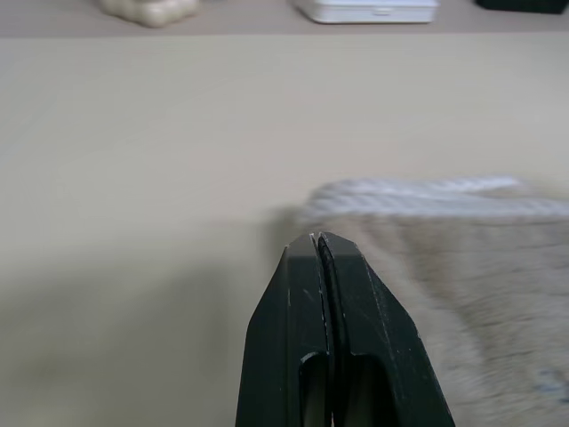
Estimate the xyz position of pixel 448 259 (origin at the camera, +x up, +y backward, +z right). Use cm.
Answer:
(-1.6, -12.7, 6.0)

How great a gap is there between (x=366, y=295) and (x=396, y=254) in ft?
0.209

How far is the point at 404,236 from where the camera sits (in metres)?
0.131

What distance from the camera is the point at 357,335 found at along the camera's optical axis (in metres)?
0.060

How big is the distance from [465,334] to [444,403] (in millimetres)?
63

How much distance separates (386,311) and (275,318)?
2.1 centimetres

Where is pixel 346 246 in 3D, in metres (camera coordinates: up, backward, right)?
(-0.007, -0.081, 0.014)

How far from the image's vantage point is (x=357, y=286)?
69 millimetres

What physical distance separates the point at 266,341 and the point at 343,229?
0.075 m

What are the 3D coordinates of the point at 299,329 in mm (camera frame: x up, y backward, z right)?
(-20, -62, 3)

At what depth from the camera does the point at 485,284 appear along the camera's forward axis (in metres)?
0.122

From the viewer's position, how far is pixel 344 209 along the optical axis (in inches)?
5.33

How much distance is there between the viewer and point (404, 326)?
63 millimetres

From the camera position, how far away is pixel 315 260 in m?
0.078

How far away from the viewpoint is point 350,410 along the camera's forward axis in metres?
0.063

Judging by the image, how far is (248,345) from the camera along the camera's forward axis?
61 millimetres

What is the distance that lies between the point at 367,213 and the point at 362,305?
7.2 centimetres
